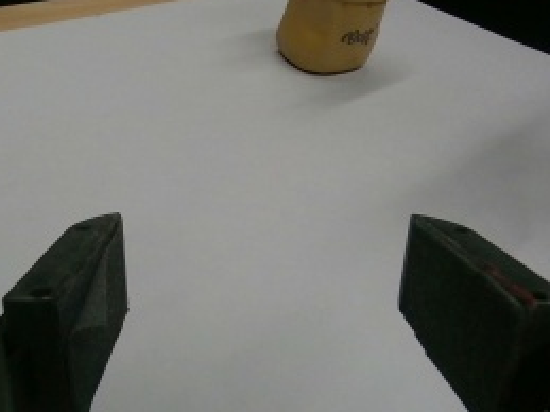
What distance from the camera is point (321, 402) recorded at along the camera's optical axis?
0.598 feet

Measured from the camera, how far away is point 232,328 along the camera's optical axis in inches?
7.82

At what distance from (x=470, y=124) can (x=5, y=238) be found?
34.7 centimetres

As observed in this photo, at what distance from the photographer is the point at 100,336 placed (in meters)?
0.080

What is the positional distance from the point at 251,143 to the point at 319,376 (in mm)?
167

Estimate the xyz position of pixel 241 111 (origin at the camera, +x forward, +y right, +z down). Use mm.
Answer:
(336, -25, -68)

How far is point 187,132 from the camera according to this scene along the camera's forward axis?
0.995 feet

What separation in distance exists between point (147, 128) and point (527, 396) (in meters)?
0.268

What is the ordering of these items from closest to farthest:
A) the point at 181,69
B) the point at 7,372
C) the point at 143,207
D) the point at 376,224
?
the point at 7,372 → the point at 143,207 → the point at 376,224 → the point at 181,69

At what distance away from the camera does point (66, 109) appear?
29.6 cm

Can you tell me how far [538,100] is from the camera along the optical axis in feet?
1.477

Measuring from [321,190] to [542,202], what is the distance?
0.153 m

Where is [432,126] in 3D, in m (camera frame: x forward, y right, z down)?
(0.374, 0.119, -0.061)

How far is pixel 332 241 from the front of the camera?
0.835 ft

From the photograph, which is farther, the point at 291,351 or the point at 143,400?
the point at 291,351

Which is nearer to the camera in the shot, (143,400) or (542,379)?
(542,379)

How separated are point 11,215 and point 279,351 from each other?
0.147 meters

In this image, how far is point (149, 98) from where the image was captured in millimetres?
325

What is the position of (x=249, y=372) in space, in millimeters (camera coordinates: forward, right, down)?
(185, -11, 68)

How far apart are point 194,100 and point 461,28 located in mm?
379

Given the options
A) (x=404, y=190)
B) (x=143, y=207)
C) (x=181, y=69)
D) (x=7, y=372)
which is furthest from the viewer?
(x=181, y=69)

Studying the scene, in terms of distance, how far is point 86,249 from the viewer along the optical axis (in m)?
0.078
